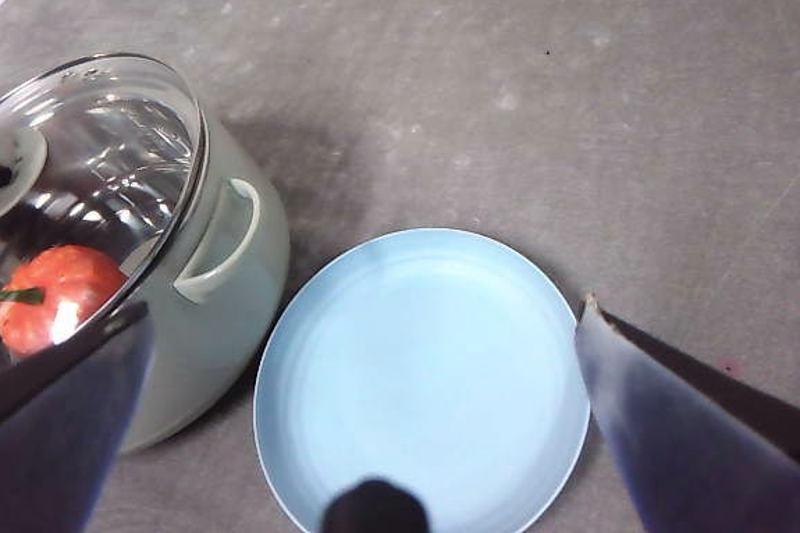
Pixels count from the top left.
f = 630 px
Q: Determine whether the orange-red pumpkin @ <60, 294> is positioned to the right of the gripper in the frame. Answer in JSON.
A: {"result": false}
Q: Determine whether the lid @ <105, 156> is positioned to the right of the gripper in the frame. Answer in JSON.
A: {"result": false}
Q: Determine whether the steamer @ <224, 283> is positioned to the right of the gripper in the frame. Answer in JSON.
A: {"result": false}
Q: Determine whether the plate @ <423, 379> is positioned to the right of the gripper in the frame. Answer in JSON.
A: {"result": true}
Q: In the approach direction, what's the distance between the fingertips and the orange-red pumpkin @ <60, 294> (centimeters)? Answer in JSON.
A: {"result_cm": 22}
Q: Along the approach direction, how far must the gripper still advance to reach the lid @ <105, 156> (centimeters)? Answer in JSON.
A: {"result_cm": 34}
